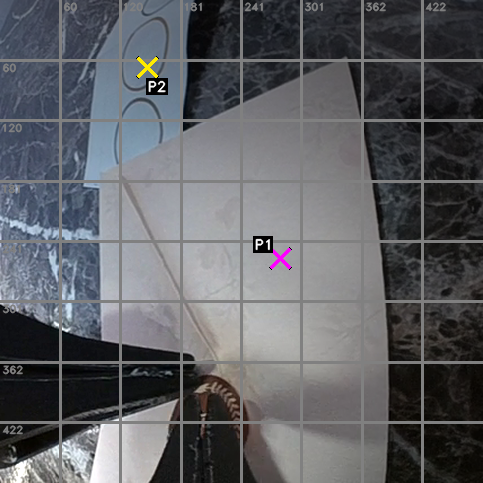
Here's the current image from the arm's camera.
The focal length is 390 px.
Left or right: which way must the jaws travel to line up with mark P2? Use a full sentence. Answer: Mark P2 lies to the gripper's left.
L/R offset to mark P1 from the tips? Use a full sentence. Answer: The lateral move that lines the hand up with mark P1 is 20 mm to the right.
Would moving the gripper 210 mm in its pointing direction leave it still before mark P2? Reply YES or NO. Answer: NO
